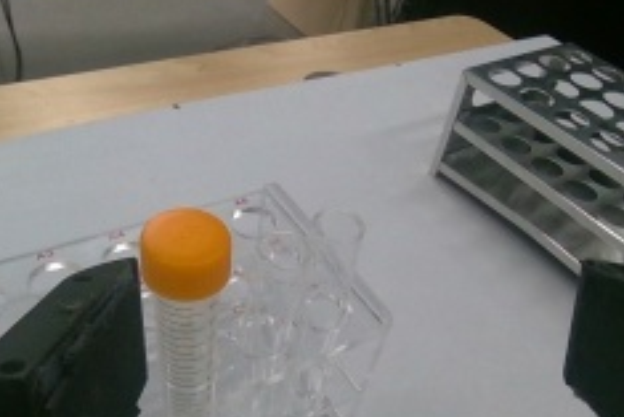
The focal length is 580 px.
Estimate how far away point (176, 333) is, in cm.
14.5
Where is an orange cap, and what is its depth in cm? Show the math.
Location: (187, 237)
Edges: (185, 208), (185, 298)
Apparent size = 298 − 208 = 90 px
Actual size ≈ 2.1 cm
Distance from the camera = focal length × actual size / apparent size = 580 × 2.1 / 90 = 13.5 cm
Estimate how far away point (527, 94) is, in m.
0.319
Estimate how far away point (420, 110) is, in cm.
43.4
